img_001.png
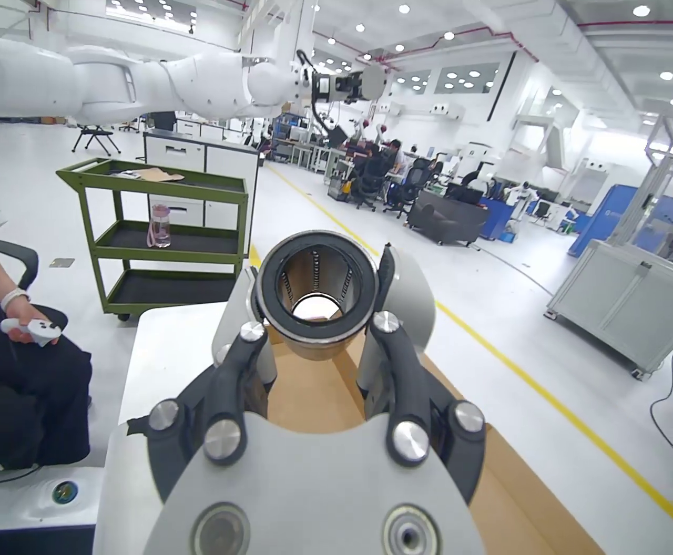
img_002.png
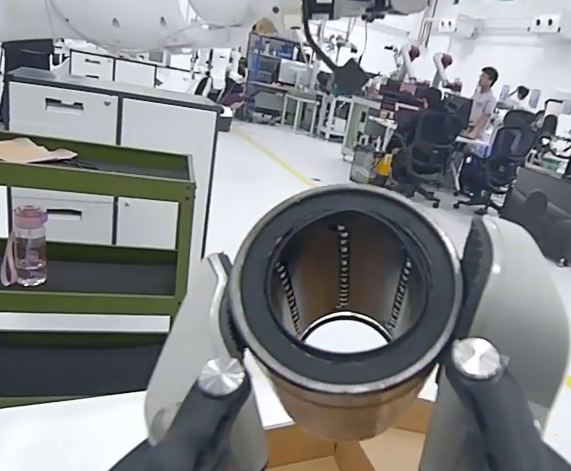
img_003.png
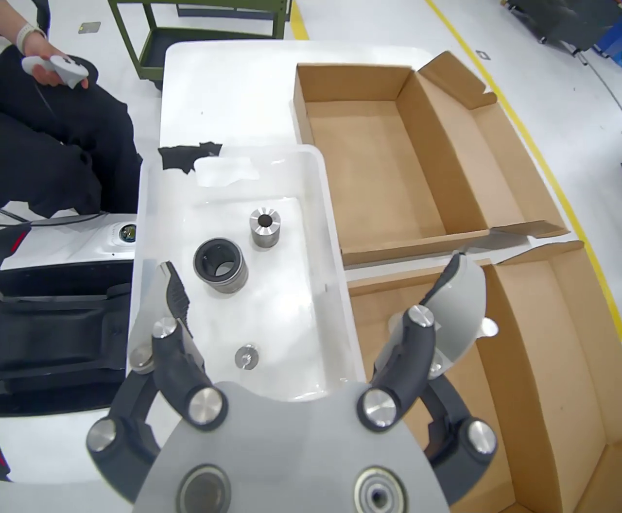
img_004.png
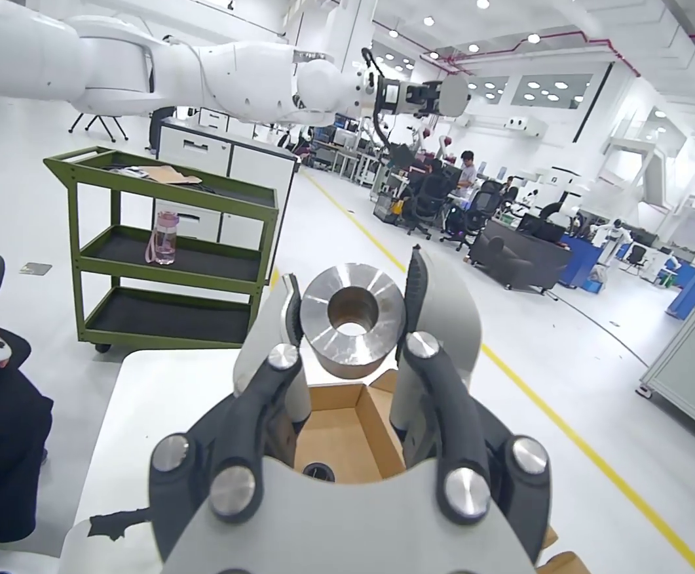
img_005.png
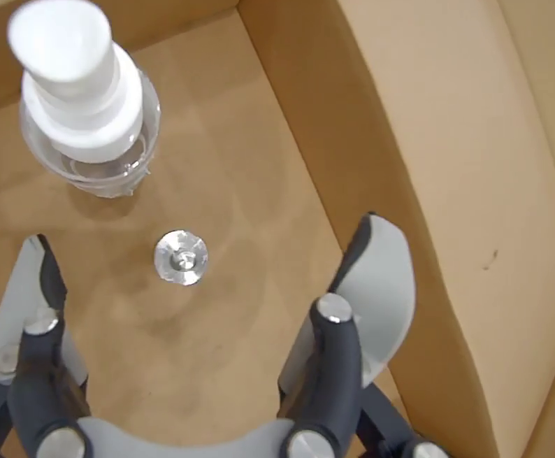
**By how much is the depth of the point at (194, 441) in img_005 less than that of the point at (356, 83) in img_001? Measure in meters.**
0.29 m.

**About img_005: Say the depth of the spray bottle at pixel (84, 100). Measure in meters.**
0.05 m.

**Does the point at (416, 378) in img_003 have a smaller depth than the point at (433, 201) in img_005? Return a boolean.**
True

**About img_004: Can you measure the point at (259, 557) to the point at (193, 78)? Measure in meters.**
0.54 m.

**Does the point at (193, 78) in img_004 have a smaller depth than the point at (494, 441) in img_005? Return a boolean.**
False

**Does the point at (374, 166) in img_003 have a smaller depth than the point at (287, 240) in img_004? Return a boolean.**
True

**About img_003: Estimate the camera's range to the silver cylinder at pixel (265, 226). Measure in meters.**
0.29 m.

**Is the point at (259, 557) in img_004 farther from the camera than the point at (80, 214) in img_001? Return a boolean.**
False

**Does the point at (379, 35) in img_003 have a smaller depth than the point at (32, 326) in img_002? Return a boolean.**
True

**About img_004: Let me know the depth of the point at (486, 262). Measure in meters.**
3.34 m.

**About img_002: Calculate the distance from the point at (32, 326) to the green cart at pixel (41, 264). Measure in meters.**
0.67 m.

